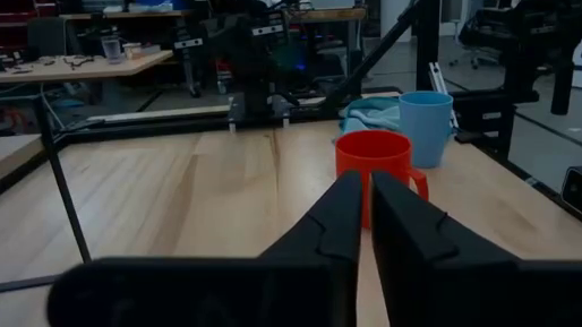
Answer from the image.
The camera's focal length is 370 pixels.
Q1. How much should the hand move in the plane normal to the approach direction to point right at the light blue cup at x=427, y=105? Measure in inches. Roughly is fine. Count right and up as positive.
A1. +4, -4

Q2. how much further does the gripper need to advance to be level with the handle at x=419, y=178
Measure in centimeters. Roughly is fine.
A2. 23

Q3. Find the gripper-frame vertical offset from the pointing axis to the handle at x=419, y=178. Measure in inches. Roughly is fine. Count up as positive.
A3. -5

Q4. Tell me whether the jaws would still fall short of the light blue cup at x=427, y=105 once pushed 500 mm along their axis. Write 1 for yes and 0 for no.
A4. 0

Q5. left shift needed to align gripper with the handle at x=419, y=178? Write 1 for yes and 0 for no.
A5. 0

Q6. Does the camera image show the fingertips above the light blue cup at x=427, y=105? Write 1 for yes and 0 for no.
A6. 0

